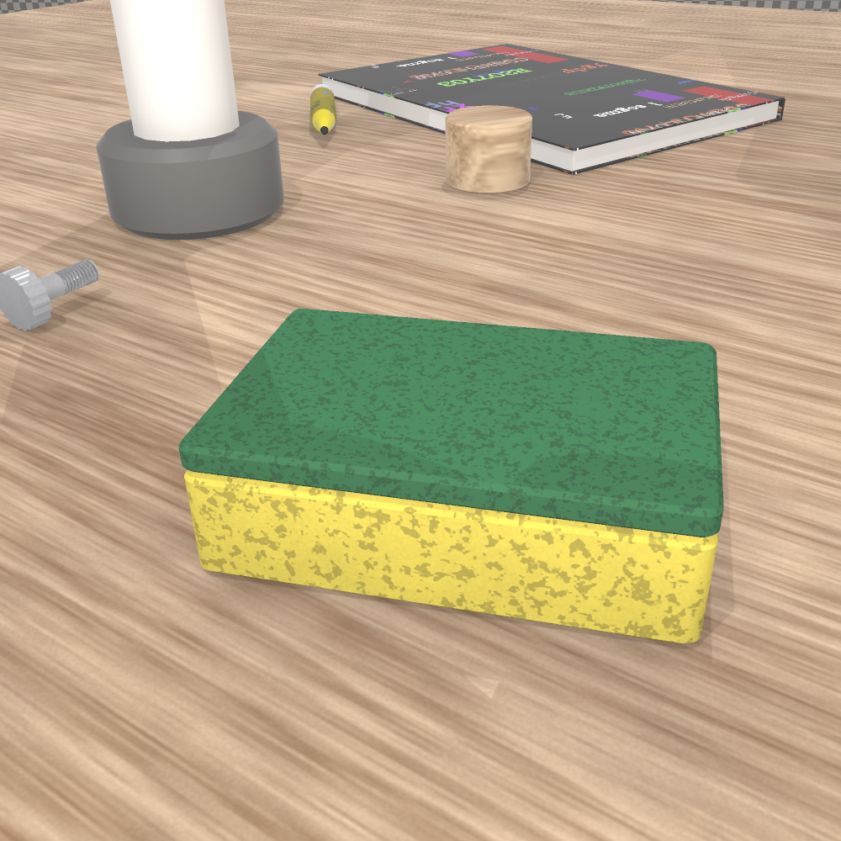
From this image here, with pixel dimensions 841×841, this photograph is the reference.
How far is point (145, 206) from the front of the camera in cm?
35.3

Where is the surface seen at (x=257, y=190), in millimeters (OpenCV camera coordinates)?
(-63, -90, 363)

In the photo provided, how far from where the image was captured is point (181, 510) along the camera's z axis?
0.693 feet

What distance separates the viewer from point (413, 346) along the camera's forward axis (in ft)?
0.68

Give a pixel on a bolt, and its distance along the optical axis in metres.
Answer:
[36,293], 0.285 metres

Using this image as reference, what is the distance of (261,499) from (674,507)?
0.07m

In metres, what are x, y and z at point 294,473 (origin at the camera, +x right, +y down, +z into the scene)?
(-0.023, 0.010, 0.171)

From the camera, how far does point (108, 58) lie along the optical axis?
69.9cm

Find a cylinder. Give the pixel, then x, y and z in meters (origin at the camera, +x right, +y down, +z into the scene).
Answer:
(488,149), at (0.028, -0.114, 0.390)

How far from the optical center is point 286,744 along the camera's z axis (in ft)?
0.51

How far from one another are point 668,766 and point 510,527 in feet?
0.15

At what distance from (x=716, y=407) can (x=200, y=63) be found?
24.7 cm

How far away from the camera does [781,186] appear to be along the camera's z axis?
0.40 metres

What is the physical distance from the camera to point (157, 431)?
24.1 centimetres

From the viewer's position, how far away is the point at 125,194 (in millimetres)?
354

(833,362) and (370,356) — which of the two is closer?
(370,356)

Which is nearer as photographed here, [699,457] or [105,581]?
[699,457]

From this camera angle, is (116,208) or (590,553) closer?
(590,553)

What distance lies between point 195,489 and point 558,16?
76.2 centimetres
